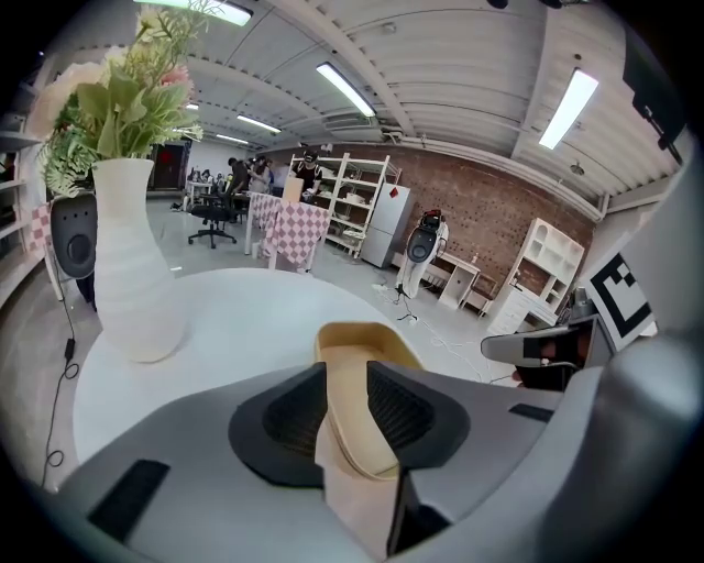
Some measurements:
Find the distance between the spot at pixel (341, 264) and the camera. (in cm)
About 255.9 cm
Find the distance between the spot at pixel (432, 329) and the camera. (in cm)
About 158.5 cm
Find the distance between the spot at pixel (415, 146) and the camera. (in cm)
About 240.2 cm
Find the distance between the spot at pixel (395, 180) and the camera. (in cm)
About 288.0 cm
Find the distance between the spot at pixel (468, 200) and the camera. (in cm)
About 226.8 cm
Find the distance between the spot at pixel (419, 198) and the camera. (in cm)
About 275.2 cm
